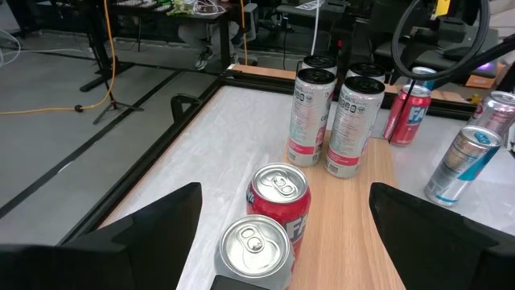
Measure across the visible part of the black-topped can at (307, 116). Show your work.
Actual span ≈ 5.5 cm
Endpoints: (291, 113), (326, 121)
Span in pixels = √((326 − 291)² + (121 − 113)²) = 36 px
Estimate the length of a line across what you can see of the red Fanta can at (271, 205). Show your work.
Actual span ≈ 6.0 cm
Endpoints: (247, 200), (307, 214)
Span in pixels = √((307 − 247)² + (214 − 200)²) = 62 px
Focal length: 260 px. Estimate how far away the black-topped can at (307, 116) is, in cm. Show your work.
Distance from the camera = focal length × actual span / span in pixels = 260 × 5.5 / 36 = 39.7 cm
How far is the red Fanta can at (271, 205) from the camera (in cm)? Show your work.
Distance from the camera = focal length × actual span / span in pixels = 260 × 6.0 / 62 = 25.2 cm
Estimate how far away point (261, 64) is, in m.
3.174
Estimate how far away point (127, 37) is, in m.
3.667
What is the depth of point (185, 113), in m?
0.650
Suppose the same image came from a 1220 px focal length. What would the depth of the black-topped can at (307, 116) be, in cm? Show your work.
Distance from the camera = focal length × actual span / span in pixels = 1220 × 5.5 / 36 = 186.4 cm
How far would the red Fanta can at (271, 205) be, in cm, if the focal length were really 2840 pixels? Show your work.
Distance from the camera = focal length × actual span / span in pixels = 2840 × 6.0 / 62 = 274.8 cm
